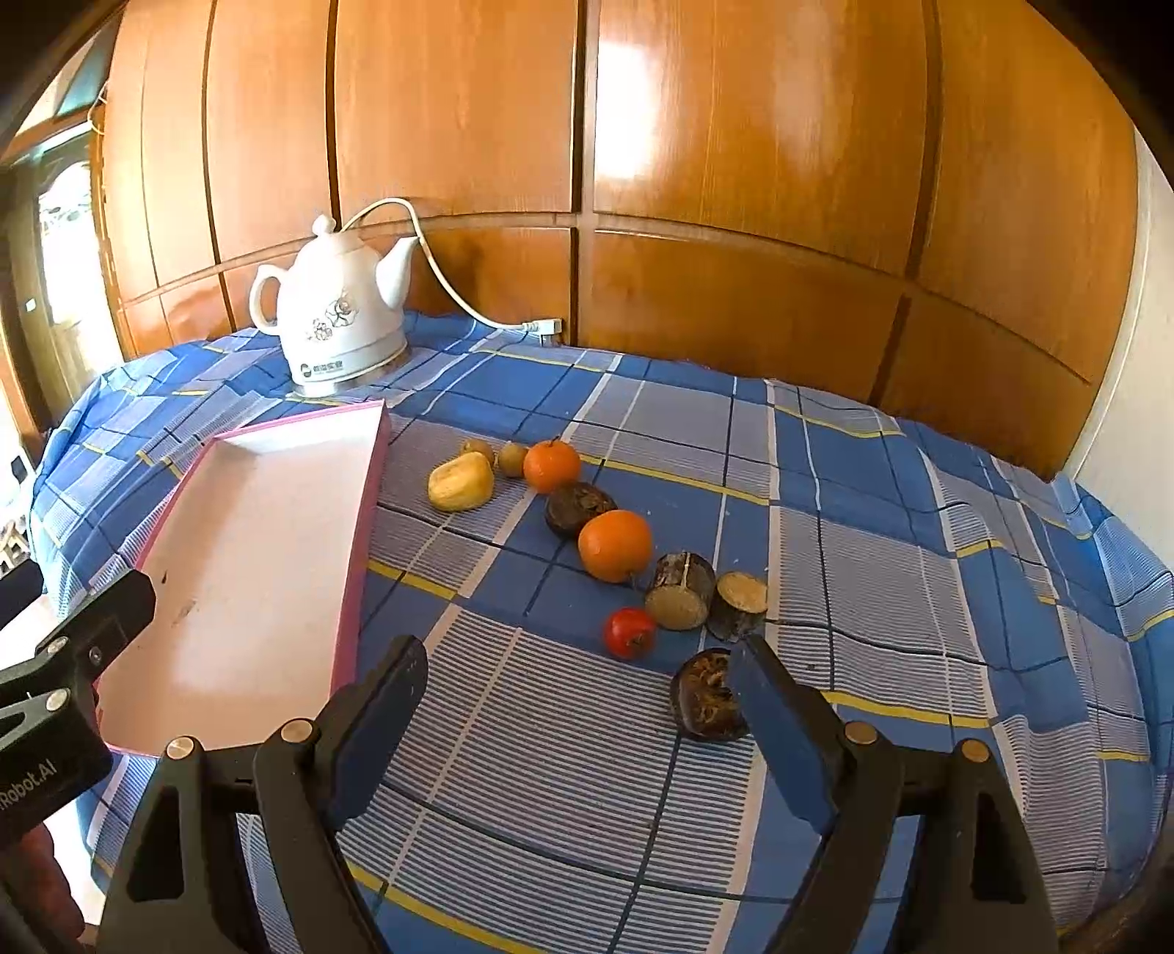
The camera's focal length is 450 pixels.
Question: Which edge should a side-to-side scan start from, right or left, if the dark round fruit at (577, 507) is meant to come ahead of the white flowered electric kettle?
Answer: Right.

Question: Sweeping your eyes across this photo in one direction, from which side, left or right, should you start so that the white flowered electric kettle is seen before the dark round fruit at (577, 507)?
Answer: Left.

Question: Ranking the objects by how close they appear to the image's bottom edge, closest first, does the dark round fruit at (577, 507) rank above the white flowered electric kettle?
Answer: Yes.

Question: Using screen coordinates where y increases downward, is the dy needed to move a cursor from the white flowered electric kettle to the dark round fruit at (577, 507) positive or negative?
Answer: Positive.

